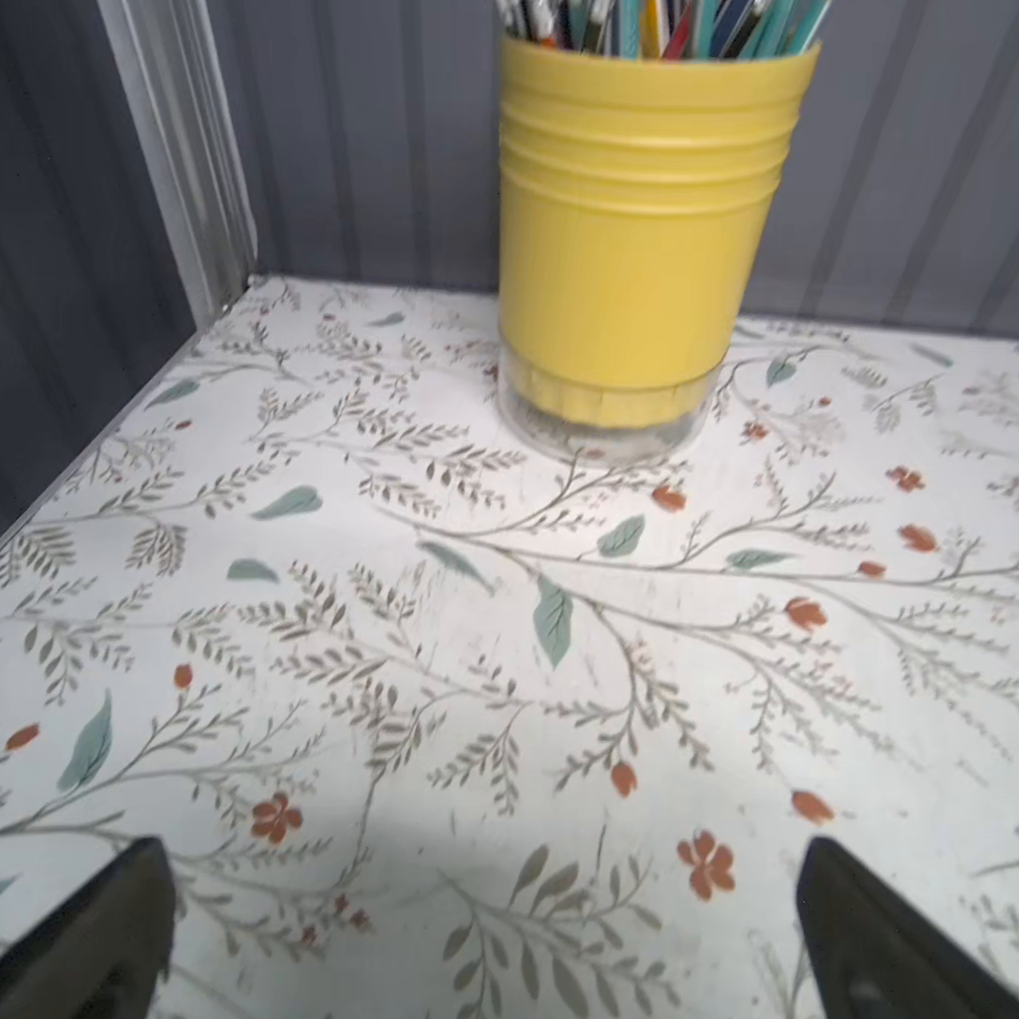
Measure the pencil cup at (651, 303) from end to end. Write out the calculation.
Real size ≈ 15.0 cm
Opposite edges: (647, 458), (659, 61)
Size in the image = √((659 - 647)² + (458 - 61)²) = 397 px
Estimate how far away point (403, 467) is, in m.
0.307
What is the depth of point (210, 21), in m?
0.391
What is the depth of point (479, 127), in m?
0.402
